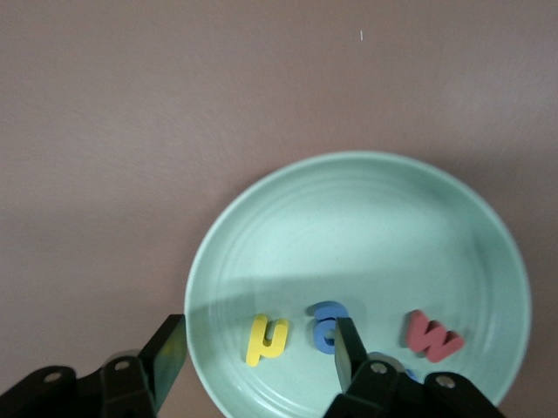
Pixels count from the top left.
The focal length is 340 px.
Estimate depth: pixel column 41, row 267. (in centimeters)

23.0 centimetres

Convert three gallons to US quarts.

12 quarts

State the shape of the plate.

Round

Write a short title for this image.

Colourful letters on a plate

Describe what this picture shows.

A black gripper reaches over a pale green plate holding colourful letter shapes on a plain brownish surface.

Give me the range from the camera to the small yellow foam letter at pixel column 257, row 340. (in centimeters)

21.8 centimetres

